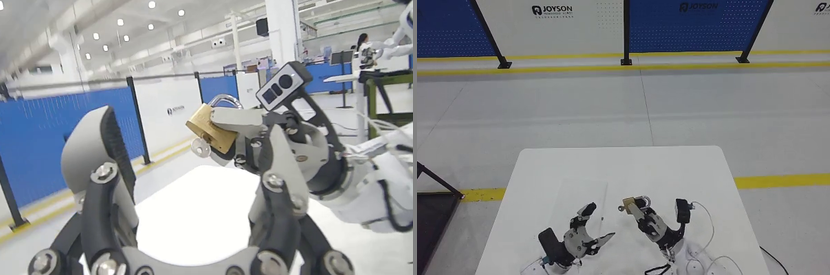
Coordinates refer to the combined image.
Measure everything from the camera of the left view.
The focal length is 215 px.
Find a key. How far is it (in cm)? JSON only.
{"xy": [200, 147], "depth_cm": 20.3}
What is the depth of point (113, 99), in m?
2.492
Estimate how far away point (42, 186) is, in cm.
190.2
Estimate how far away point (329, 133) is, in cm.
23.1
